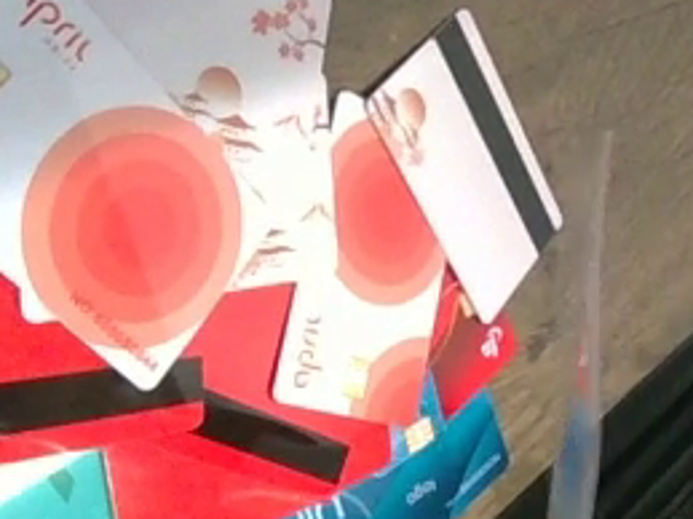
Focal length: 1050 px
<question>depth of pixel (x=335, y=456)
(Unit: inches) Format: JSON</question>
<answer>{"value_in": 11.6}</answer>
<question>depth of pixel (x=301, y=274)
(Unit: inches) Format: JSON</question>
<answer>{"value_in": 11.1}</answer>
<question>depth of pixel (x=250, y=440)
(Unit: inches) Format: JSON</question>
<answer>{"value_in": 10.8}</answer>
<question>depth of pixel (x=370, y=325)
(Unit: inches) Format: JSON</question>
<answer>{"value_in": 11.8}</answer>
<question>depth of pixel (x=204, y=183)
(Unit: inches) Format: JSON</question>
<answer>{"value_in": 10.2}</answer>
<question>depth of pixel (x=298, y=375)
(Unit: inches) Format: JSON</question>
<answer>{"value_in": 11.2}</answer>
